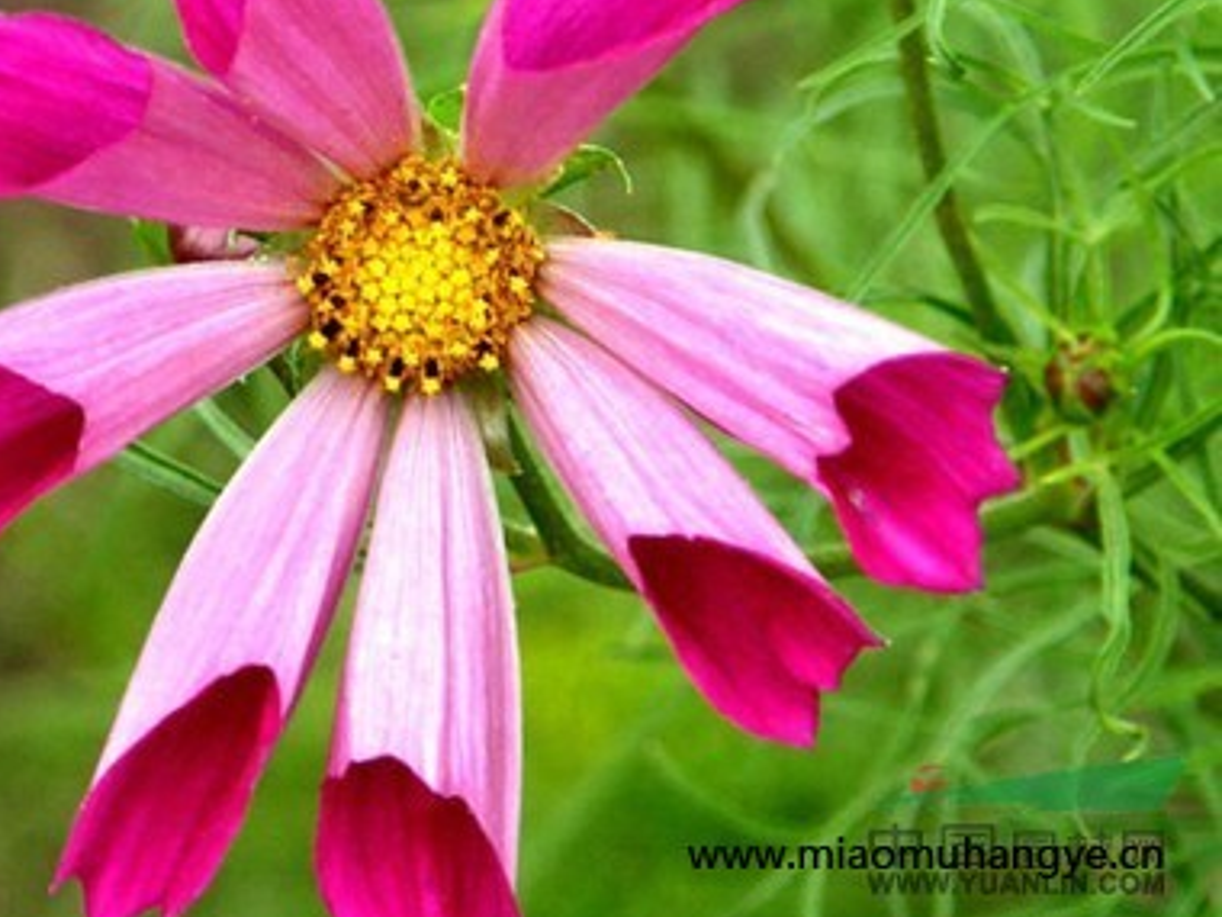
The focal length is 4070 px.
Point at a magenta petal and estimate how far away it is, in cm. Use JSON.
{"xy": [229, 661], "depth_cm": 24.7}
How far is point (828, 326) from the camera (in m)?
0.238
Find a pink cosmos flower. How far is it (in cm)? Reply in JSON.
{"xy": [397, 365], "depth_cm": 25.8}
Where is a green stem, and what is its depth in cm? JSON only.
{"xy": [911, 20], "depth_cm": 25.4}
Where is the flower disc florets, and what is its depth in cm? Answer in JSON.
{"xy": [419, 275], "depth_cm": 26.0}
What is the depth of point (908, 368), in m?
0.235
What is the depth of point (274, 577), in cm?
25.1
